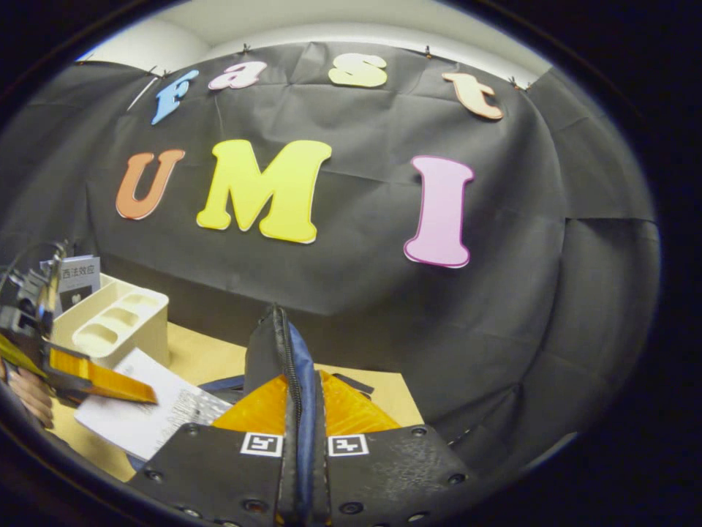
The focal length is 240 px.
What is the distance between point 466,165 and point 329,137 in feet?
1.224

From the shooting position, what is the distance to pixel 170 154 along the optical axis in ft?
1.874

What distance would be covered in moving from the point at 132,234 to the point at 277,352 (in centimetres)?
82.0

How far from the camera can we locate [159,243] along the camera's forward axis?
57.3 cm

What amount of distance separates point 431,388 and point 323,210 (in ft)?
2.063

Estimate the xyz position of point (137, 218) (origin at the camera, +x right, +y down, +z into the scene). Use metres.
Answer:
(-0.698, -0.201, 0.561)

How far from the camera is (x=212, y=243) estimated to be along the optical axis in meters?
0.576

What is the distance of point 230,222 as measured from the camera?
0.579 m

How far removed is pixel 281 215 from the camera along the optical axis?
22.61 inches

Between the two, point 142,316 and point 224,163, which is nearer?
point 142,316

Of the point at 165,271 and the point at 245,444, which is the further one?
the point at 165,271

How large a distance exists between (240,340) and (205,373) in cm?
17.6

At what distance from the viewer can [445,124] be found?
564 mm

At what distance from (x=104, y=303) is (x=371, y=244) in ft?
2.068

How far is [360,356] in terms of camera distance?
0.595 meters

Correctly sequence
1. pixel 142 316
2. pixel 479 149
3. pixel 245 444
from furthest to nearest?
pixel 479 149
pixel 142 316
pixel 245 444

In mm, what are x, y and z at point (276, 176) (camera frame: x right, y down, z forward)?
(-185, -266, 576)

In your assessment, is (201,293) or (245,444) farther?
(201,293)

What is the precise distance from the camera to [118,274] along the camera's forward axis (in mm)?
548

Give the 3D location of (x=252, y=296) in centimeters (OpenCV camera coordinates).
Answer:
(-24.6, 9.3, 56.7)

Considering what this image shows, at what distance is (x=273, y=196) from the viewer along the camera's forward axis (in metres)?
0.577

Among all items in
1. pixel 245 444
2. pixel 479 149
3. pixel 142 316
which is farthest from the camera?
pixel 479 149

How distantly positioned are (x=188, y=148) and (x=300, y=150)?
1.321 feet
